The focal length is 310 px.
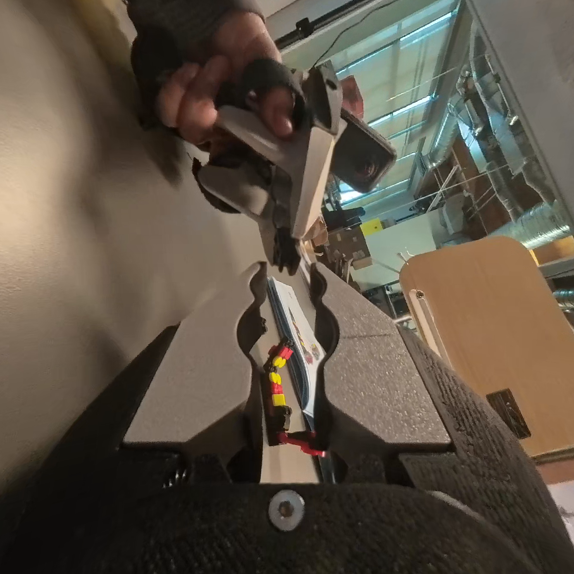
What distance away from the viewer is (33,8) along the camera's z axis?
0.14m

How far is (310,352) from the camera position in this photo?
0.33m

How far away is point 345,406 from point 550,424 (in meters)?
0.57

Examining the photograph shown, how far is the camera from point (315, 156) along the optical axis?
6.08 inches

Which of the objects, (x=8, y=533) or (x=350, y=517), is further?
(x=8, y=533)

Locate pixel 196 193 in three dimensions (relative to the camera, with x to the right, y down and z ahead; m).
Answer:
(-0.066, -0.068, 0.229)

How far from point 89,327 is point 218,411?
6.8cm

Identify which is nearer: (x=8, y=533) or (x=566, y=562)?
(x=566, y=562)

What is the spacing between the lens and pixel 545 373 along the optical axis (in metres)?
0.48

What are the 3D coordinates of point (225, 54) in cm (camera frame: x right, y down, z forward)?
(-3.5, -13.3, 18.2)

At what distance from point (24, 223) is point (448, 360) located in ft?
1.71

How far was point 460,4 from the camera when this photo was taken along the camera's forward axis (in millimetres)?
3631

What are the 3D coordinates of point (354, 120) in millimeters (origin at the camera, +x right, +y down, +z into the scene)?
(53, -129, 247)

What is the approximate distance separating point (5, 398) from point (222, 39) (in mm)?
197

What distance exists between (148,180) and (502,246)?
596 millimetres

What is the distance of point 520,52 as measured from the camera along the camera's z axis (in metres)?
2.62

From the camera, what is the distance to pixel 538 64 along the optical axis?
8.423ft

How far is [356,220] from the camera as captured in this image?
4.24 m

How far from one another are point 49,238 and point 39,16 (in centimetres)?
11.0

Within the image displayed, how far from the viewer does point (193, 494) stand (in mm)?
51
